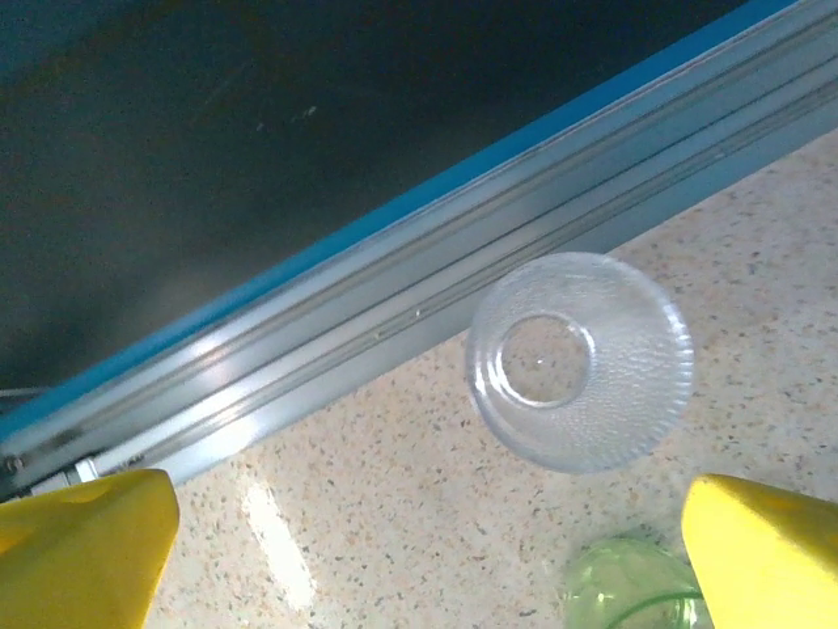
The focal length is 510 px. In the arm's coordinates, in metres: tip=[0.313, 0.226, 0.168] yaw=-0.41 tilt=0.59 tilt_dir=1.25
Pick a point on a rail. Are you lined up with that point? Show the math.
Rail: pixel (394, 308)
Spot straight below the gripper: (445, 420)
Offset right in the picture: about -0.027 m
Offset up in the picture: about 0.056 m
Picture right, in the arm's axes = (cos(yaw), sin(yaw)) = (cos(-0.41), sin(-0.41)) = (0.917, -0.399)
Picture up, in the arm's axes = (-sin(yaw), cos(yaw)) = (0.399, 0.917)
Move = offset right * picture right + offset up * picture up = -0.027 * (0.917, -0.399) + 0.056 * (0.399, 0.917) = (-0.002, 0.062) m
Goal = tip + move = (0.313, 0.226) + (-0.002, 0.062) = (0.311, 0.288) m
Length of the move = sqrt((-0.002)^2 + 0.062^2) = 0.062 m
Lined up (within 0.02 m)? 0.062 >= 0.02, so no
